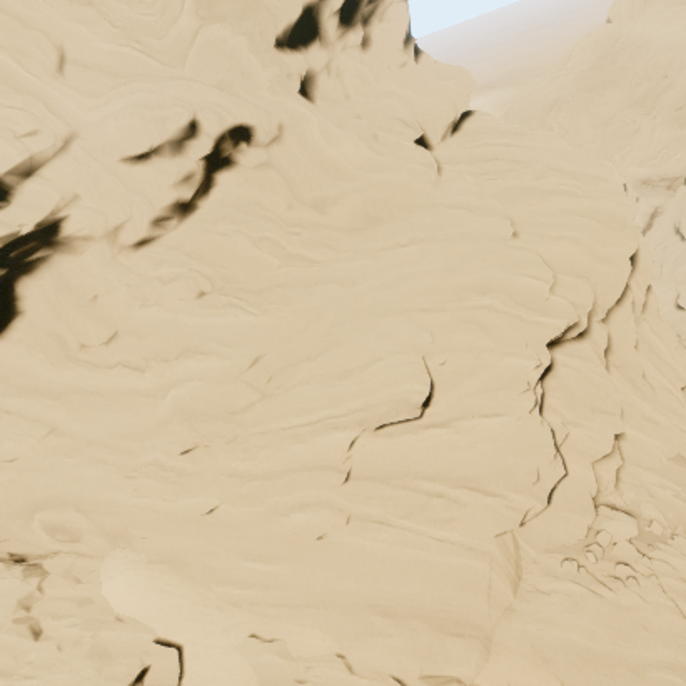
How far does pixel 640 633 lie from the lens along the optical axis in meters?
18.4

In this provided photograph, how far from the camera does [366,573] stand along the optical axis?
59.5ft

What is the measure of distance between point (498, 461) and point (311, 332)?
8.26 metres

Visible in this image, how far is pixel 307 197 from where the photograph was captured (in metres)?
24.2

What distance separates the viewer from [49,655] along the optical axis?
55.6 ft

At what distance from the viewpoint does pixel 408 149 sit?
81.2 feet

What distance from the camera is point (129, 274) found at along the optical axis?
22008 mm

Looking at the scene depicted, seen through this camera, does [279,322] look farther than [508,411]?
Yes

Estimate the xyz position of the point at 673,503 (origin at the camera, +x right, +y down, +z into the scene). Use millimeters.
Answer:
(13471, 6370, 23515)

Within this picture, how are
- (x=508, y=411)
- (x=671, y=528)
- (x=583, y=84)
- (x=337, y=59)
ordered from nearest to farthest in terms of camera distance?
(x=508, y=411)
(x=671, y=528)
(x=337, y=59)
(x=583, y=84)

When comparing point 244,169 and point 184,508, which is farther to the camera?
point 244,169

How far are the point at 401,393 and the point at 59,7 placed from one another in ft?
74.7

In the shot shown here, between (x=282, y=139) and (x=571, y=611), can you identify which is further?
(x=282, y=139)

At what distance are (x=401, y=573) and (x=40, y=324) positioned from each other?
54.2ft

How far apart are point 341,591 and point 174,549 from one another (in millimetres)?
5874

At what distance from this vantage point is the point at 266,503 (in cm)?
1932

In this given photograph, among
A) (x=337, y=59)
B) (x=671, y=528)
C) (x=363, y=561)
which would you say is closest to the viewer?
(x=363, y=561)

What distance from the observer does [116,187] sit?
69.0 ft

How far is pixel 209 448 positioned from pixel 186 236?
29.6ft

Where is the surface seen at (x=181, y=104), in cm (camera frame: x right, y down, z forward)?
(-661, -975, 2044)

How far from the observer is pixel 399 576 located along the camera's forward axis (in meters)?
18.0

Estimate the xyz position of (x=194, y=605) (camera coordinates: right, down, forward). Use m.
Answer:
(-4.88, 8.37, 18.29)

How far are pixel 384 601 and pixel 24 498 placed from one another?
45.1 feet
